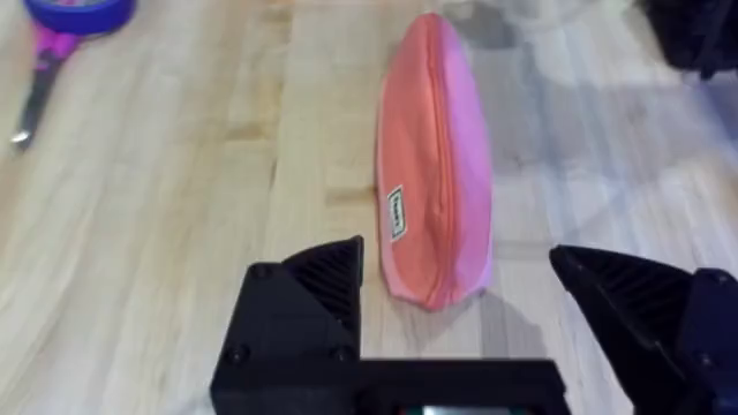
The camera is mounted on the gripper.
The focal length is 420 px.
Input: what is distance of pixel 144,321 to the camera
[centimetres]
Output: Pixel 144,321 sits about 29.7 cm away.
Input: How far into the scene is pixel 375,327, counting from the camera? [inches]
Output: Approximately 11.8 in.
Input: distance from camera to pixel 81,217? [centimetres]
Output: Maybe 32.4 cm.
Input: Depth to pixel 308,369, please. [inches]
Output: Close to 4.5 in.
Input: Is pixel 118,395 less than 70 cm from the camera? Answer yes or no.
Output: Yes.
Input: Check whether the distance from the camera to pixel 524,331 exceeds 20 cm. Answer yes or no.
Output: Yes.
